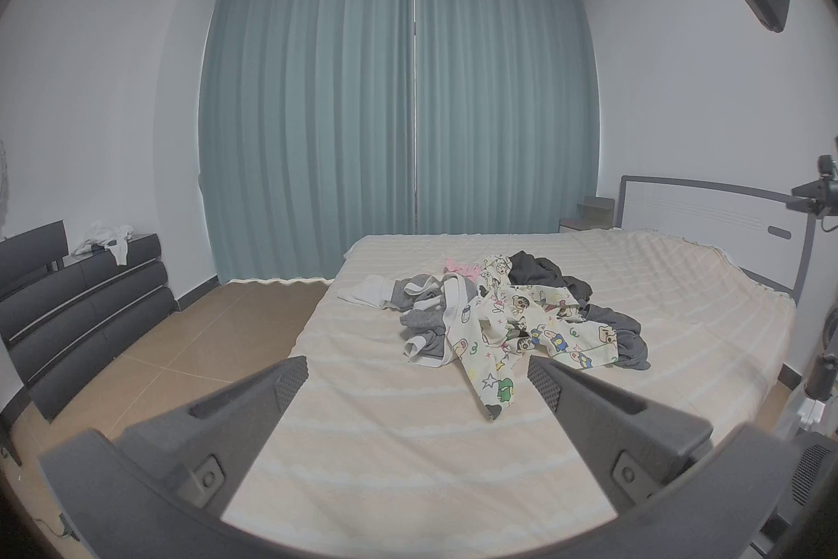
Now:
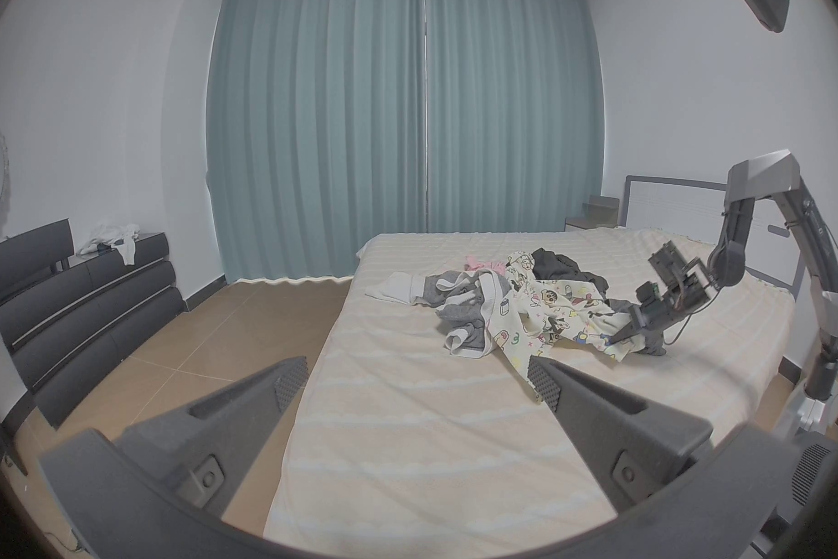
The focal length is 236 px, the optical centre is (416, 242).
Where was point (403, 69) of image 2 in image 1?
[392, 70]
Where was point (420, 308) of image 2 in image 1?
[388, 312]
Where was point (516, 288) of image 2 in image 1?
[483, 294]
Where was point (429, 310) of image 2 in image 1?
[396, 314]
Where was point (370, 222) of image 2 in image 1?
[359, 224]
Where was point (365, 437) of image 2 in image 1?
[304, 440]
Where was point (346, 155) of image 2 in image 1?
[335, 156]
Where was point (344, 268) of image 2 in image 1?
[333, 270]
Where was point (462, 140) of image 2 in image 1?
[452, 141]
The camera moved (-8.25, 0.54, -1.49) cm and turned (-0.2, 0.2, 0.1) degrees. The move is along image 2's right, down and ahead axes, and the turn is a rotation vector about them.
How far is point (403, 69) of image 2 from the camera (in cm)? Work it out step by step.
Same point in image 1: (392, 70)
Lens distortion: too large to triangulate
Depth by eye ≈ 142.2 cm
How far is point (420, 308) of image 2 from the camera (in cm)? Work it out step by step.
Same point in image 1: (388, 312)
Lens distortion: small
Without the rotation = (388, 312) rotated by (0.2, -0.2, -0.1) degrees = (387, 311)
Shift in x = 387 - 420 = -33 px
Pixels from centre = 387 - 416 = -29 px
Depth = (focal length · move right - pixels from centre · move ahead) / shift = (236 · (-8.25) - (-29) · (-1.49)) / (-33) = (-1947 - 43.21) / (-33) = -1990.21 / (-33) = 60.3 cm
